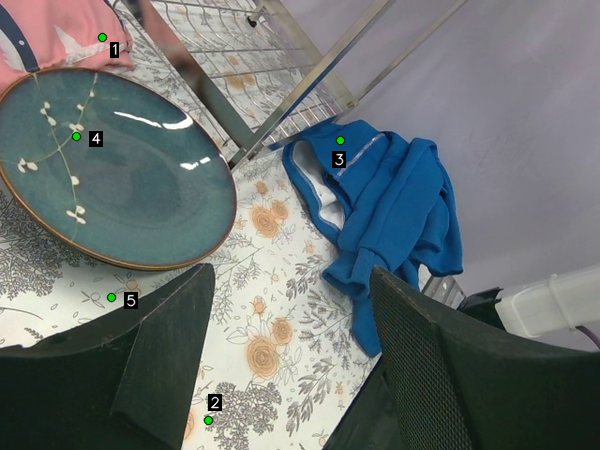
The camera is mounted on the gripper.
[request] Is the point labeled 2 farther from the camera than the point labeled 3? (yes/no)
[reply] No
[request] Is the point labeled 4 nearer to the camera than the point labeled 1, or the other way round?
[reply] From the camera's viewpoint, the closer of the point labeled 1 and the point labeled 4 is the point labeled 4.
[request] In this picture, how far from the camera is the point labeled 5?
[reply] From where the picture was taken, the point labeled 5 is about 0.298 m away.
